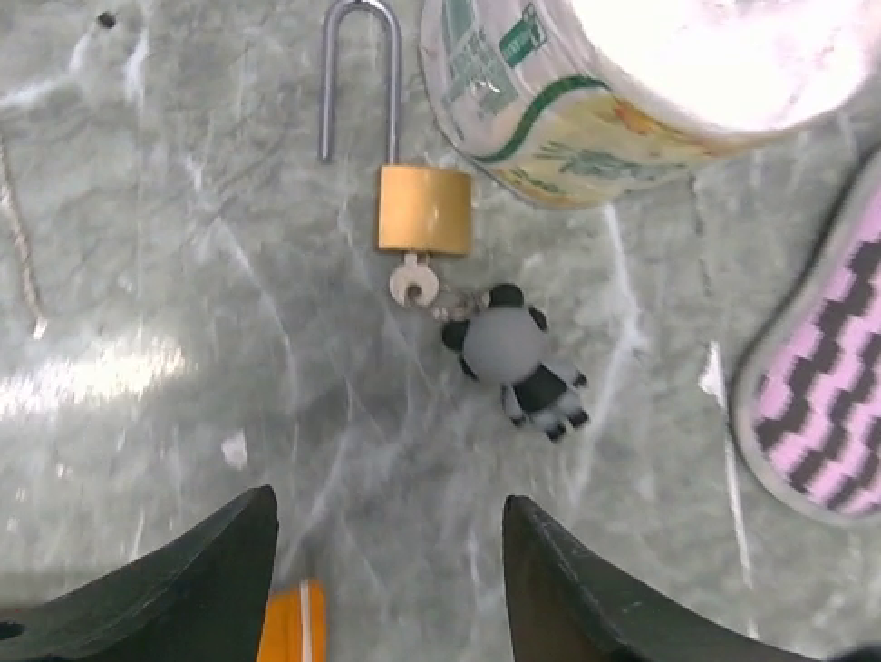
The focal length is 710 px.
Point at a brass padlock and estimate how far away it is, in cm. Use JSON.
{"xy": [426, 202], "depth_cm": 22.2}
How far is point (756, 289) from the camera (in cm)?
26.8
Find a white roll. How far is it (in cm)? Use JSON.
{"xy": [588, 93], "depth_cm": 16.0}
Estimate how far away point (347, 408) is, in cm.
23.4
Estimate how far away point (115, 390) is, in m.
0.22
